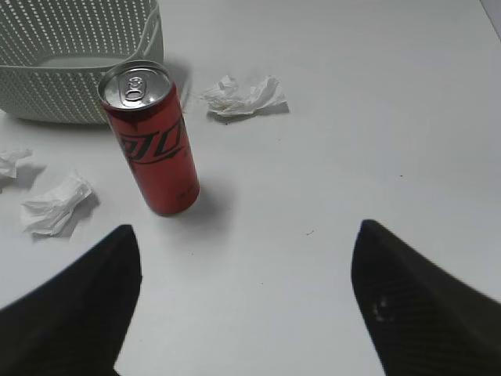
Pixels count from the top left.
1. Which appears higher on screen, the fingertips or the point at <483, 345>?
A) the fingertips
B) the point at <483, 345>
A
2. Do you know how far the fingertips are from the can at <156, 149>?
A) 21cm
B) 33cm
A
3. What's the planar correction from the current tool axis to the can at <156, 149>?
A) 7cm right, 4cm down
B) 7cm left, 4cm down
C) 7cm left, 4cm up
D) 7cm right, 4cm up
B
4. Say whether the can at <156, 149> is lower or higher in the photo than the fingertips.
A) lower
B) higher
B
